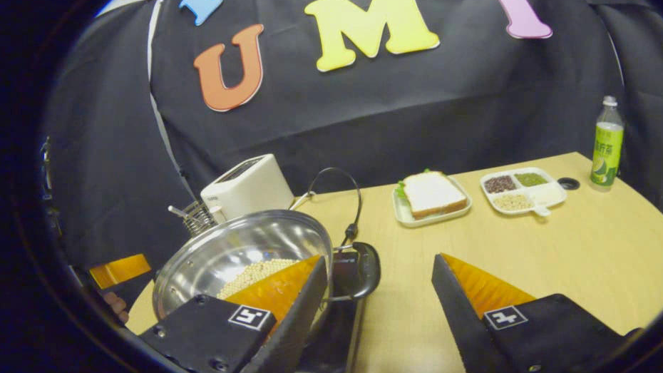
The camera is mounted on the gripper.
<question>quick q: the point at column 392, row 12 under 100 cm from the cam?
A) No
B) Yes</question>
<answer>B</answer>
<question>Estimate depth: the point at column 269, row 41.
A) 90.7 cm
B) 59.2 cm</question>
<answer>B</answer>
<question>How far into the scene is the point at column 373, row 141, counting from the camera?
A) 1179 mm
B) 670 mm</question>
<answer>B</answer>
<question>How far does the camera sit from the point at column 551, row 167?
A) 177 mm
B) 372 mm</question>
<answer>B</answer>
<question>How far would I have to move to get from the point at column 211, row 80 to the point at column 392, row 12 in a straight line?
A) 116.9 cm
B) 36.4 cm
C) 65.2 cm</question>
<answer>C</answer>
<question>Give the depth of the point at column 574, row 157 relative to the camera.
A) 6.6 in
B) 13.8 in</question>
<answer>B</answer>
